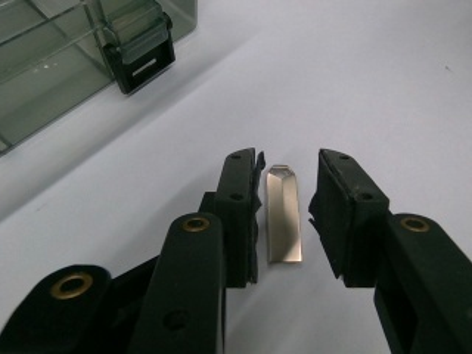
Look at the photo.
How long is the small metal plate @ (283, 213) in reality, in centimetres? A rough figure will do. Digits only.
Answer:
4
distance camera the small metal plate @ (283, 213)
Give it in centimetres. A rough figure will do. Digits only.
Answer:
13
